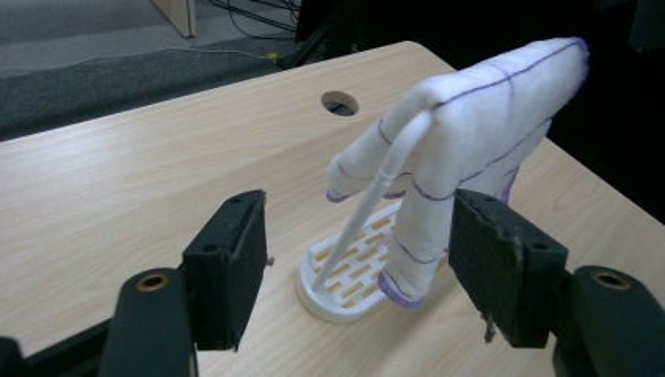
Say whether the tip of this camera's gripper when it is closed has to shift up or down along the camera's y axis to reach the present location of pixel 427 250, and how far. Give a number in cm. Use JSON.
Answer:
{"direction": "down", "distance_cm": 2.3}

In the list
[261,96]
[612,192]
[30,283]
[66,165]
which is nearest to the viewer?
[30,283]

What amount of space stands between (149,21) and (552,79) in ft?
5.84

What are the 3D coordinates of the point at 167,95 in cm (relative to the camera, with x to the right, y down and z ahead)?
(-61.4, -34.7, 125.6)

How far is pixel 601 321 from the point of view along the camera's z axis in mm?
52

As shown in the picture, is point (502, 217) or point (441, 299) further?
point (441, 299)

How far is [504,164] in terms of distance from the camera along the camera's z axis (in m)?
0.19

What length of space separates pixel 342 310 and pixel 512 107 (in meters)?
0.17

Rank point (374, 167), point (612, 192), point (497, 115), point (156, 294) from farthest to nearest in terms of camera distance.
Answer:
1. point (612, 192)
2. point (374, 167)
3. point (497, 115)
4. point (156, 294)

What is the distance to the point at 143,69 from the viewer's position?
130.9 cm

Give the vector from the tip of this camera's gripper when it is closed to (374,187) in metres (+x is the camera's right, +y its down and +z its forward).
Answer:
(0.008, -0.008, 0.031)

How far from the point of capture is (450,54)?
1.09m

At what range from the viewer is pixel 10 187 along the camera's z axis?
267mm

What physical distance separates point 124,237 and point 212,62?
1.35 m

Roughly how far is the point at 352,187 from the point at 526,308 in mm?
134

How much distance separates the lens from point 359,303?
0.818 ft

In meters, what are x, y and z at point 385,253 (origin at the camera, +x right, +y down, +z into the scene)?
(0.046, 0.056, 0.297)

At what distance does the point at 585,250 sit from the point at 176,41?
1619 mm

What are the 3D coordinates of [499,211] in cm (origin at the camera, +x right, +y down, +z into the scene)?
(4.1, 0.6, 8.3)

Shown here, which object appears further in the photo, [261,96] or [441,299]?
[261,96]

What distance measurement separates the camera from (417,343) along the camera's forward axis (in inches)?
10.52

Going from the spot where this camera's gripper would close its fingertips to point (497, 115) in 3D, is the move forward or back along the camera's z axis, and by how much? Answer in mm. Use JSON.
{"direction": "forward", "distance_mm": 22}

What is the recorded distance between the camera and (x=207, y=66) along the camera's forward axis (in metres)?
1.41

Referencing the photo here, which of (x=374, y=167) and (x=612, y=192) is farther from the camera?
(x=612, y=192)

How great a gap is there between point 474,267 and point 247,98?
1.195 feet

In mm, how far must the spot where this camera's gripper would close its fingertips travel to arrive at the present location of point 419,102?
46

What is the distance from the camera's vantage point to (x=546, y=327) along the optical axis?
70mm
